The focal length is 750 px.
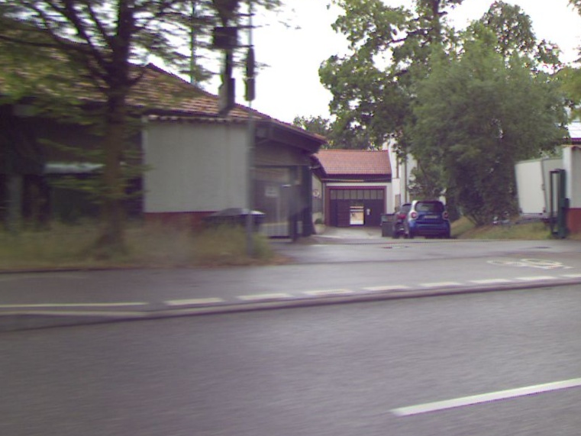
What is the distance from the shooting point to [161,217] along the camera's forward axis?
13493 millimetres

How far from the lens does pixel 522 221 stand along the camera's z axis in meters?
21.4

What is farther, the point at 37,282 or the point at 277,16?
the point at 277,16

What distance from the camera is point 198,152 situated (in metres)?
13.7

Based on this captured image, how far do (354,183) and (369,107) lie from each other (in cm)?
3319

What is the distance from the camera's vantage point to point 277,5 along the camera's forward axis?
43.1 feet

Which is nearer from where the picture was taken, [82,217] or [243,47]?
[243,47]

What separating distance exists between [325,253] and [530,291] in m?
3.80

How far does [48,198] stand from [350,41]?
103 ft

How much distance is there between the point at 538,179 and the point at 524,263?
12.1m

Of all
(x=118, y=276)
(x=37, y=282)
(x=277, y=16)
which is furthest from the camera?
(x=277, y=16)

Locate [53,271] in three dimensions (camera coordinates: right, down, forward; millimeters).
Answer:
(-2646, 563, 9073)

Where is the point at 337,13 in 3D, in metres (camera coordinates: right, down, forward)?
(2.39, -9.90, 37.34)

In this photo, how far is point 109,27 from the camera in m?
11.3

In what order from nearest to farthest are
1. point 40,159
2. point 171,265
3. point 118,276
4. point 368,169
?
point 118,276 → point 171,265 → point 40,159 → point 368,169

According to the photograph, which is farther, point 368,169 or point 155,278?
point 368,169

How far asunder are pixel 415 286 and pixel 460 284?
1.90ft

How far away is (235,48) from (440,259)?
4.54 meters

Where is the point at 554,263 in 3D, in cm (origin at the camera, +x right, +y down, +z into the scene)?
(347, 59, 960)

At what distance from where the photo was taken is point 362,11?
4201 cm

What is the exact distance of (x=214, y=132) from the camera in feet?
45.1

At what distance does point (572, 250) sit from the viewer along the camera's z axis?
11.6 meters

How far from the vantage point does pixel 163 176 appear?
13.5 metres
